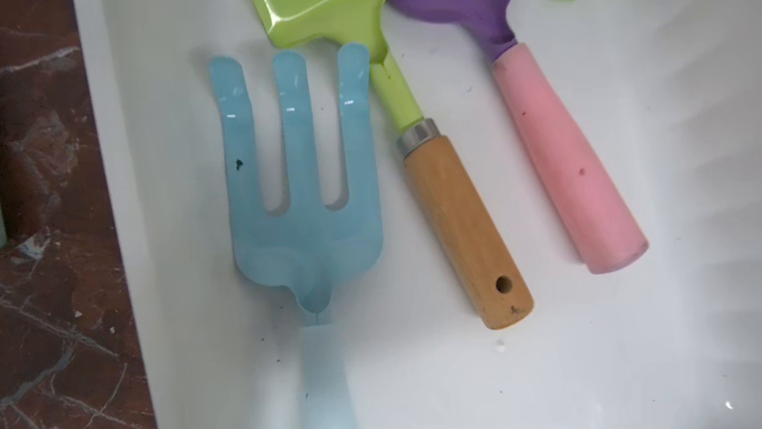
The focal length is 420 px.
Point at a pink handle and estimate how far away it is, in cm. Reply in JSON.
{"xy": [603, 227], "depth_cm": 18.0}
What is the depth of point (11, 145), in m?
0.182
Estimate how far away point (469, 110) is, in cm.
20.1
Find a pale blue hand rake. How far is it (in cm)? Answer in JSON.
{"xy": [305, 249], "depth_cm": 18.4}
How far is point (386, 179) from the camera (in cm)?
19.6
